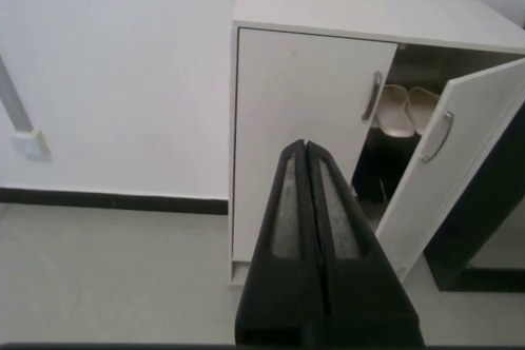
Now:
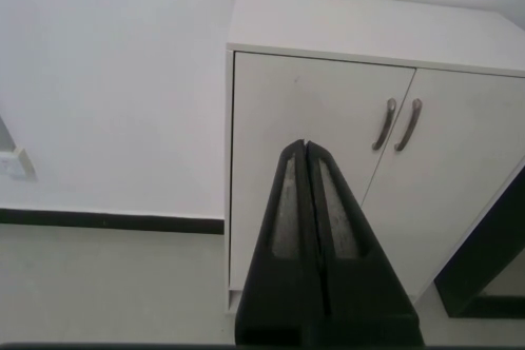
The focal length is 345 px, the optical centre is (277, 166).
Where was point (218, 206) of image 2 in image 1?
[222, 186]
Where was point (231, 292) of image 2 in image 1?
[234, 263]
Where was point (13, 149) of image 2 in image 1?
[30, 130]
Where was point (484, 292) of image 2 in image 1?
[471, 264]
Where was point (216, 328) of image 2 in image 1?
[219, 299]
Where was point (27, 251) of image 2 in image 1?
[42, 229]
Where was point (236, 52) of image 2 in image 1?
[240, 28]
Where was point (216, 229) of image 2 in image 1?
[220, 209]
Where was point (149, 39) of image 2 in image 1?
[159, 25]
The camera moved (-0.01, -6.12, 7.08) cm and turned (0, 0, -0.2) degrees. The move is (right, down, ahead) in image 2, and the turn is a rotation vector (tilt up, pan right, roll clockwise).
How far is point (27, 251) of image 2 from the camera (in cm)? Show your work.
Match in image 1: (42, 229)
Lens distortion: small
Without the rotation = (42, 229) rotated by (0, 0, 0.2) degrees = (42, 228)
Parallax in y = 228 - 251 = -23 px
Pixels from centre = 228 - 166 = 62 px
Depth = (focal length * move down - pixels from centre * move ahead) / parallax = (345 * (-6.12) - 62 * 7.08) / (-23) = (-2111.4 - 438.96) / (-23) = -2550.36 / (-23) = 110.9 cm
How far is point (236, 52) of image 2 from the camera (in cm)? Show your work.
Match in image 1: (240, 28)
Lens distortion: small
Without the rotation = (240, 28) rotated by (0, 0, 0.2) degrees = (240, 28)
Parallax in y = 28 - 52 = -24 px
Pixels from centre = 28 - 166 = -138 px
Depth = (focal length * move down - pixels from centre * move ahead) / parallax = (345 * (-6.12) - (-138) * 7.08) / (-24) = (-2111.4 - (-977.04)) / (-24) = -1134.36 / (-24) = 47.3 cm
